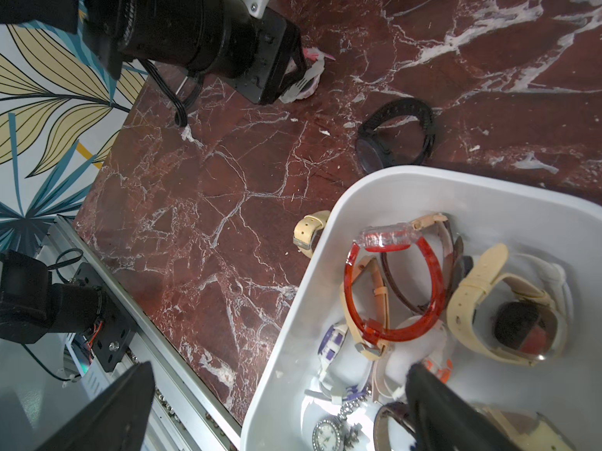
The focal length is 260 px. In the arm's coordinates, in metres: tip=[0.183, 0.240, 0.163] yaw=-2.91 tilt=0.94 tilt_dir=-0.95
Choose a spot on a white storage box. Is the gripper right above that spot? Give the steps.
White storage box: pixel (512, 201)
Going straight down, the gripper lands at: (358, 357)
Error right in the picture ≈ 0.109 m
Error up in the picture ≈ 0.084 m
Picture right, in the arm's axes = (cos(yaw), sin(yaw)) = (cos(-2.91), sin(-2.91)) = (-0.973, -0.230)
Picture up, in the arm's axes = (-sin(yaw), cos(yaw)) = (0.230, -0.973)
Move = error right × picture right + error up × picture up = 0.109 × (-0.973, -0.230) + 0.084 × (0.230, -0.973) = (-0.087, -0.107) m
Goal = tip + move = (0.183, 0.240) + (-0.087, -0.107) = (0.096, 0.133) m
Distance to move = √((-0.087)² + (-0.107)²) = 0.138 m
Lined up (within 0.02 m)? 0.138 ≥ 0.02, so no
